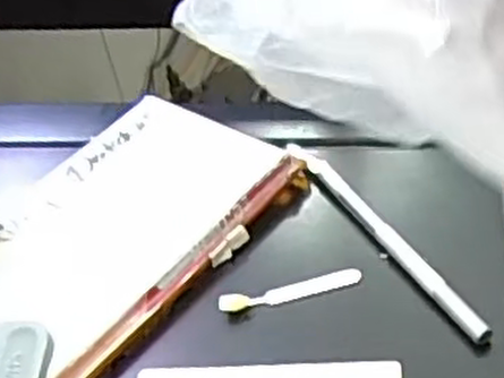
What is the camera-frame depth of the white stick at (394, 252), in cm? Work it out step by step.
Opposite edges: (293, 144), (488, 345)
Real span parallel to the image plane ≈ 11.6 cm
Span in pixels = sqrt((488 - 293)^2 + (345 - 144)^2) = 280 px
Focal length ≈ 870 px
Depth = focal length * real span / span in pixels = 870 * 11.6 / 280 = 36.0 cm
